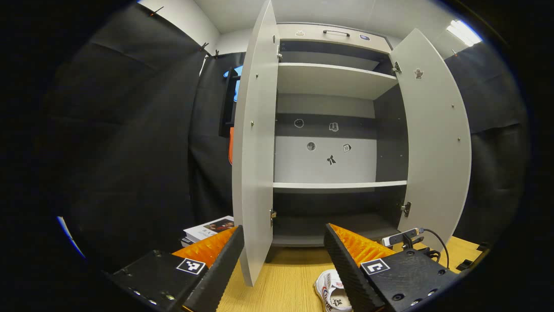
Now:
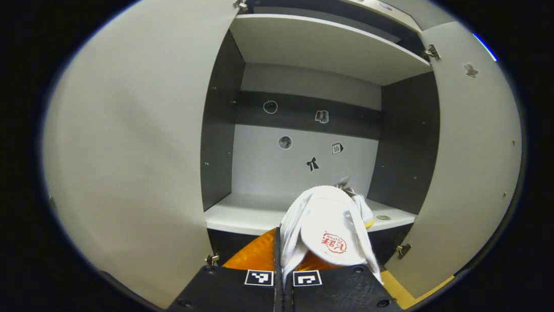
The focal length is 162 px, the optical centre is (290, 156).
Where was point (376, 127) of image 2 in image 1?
[373, 130]
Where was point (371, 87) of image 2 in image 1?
[365, 102]
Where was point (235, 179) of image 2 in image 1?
[278, 173]
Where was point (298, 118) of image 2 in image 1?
[317, 129]
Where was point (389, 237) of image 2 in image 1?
[393, 206]
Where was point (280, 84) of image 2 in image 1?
[303, 107]
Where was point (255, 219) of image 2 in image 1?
[297, 184]
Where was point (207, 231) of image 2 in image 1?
[268, 193]
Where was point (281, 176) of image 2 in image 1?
[310, 169]
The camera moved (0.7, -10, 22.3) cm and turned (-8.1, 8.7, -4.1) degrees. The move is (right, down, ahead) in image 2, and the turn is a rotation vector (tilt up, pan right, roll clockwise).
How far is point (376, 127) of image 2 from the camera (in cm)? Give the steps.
Match in image 1: (373, 130)
Lens distortion: too large to triangulate
Estimated depth ≈ 47.0 cm
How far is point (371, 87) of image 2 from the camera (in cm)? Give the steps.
Match in image 1: (365, 102)
Lens distortion: too large to triangulate
Estimated depth ≈ 43.9 cm
